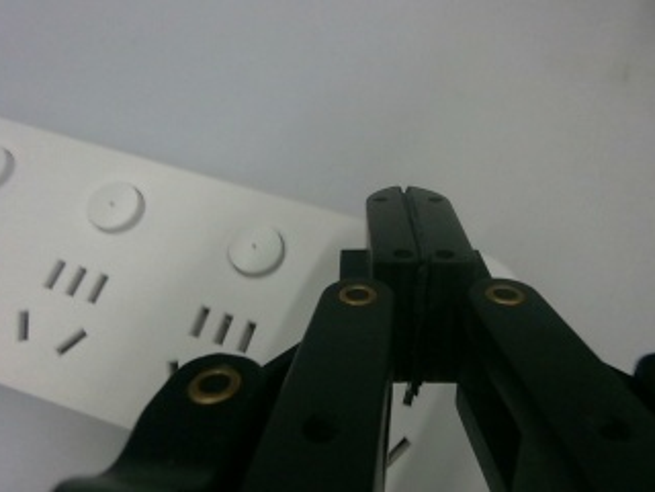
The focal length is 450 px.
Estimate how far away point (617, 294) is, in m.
0.14
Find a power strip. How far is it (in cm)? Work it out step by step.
Location: (127, 267)
Opposite edges: (84, 413), (154, 162)
Size in the image = √((154 - 84)² + (413 - 162)²) = 261 px
True size ≈ 6.9 cm
Depth = focal length · true size / size in the image = 450 · 6.9 / 261 = 11.9 cm
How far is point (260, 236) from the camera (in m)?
0.12
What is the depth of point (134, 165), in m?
0.13
